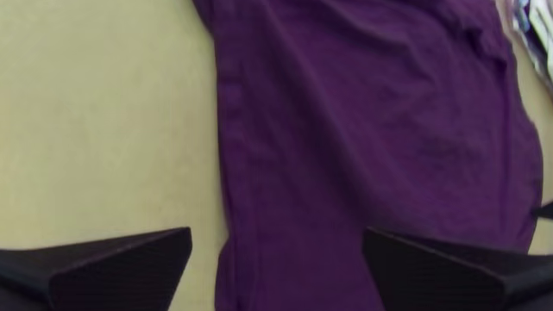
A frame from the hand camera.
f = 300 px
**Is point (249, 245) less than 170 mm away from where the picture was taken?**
Nope

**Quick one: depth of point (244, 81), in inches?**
9.3 in.

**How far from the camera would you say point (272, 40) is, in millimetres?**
Roughly 244 mm from the viewpoint.

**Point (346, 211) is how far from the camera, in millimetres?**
Roughly 250 mm from the viewpoint.

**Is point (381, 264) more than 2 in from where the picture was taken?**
Yep

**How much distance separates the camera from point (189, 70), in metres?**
About 0.237 m from the camera.

